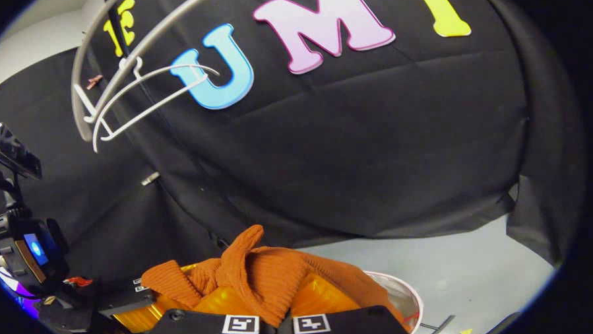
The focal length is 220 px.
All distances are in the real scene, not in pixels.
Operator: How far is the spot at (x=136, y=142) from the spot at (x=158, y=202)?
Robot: 38.1 centimeters
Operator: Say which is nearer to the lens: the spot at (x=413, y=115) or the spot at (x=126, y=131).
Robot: the spot at (x=413, y=115)
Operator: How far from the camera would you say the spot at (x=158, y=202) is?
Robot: 94.3 centimeters
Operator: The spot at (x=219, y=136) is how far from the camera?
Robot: 75.9 centimeters
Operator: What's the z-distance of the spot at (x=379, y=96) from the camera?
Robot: 57.5 centimeters
